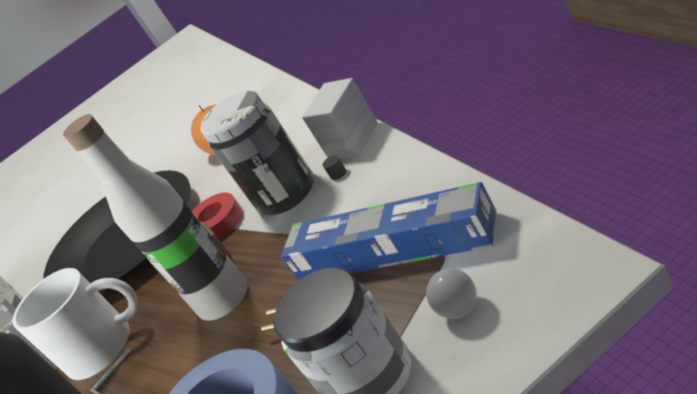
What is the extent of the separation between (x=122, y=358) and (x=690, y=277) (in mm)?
1100

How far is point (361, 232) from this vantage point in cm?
71.6

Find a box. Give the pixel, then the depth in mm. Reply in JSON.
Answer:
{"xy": [394, 232], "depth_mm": 693}

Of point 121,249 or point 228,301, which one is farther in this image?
point 121,249

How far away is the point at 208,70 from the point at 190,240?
625mm

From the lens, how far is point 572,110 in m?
2.036

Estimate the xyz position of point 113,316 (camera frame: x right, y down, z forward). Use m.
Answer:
(-0.244, 0.124, 0.832)

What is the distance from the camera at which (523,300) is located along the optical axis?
61.9cm

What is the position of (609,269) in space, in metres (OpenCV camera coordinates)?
(0.197, 0.055, 0.602)

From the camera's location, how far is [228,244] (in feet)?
2.896

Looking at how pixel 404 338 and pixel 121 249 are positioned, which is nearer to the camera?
pixel 404 338

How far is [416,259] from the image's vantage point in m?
0.710

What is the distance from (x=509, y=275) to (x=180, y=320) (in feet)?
1.157

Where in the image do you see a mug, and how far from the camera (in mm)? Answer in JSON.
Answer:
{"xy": [77, 322], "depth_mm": 791}

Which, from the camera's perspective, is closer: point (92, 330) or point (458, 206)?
point (458, 206)

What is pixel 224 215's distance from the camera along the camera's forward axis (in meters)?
0.893

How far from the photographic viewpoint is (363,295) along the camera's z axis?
58.0 centimetres

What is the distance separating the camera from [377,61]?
9.068ft

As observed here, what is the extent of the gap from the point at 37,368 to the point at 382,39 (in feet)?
8.310
